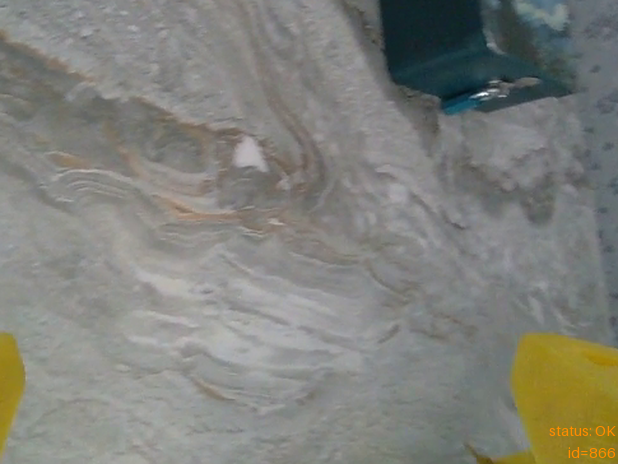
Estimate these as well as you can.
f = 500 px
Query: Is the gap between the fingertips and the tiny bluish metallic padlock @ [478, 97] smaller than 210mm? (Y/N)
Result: N
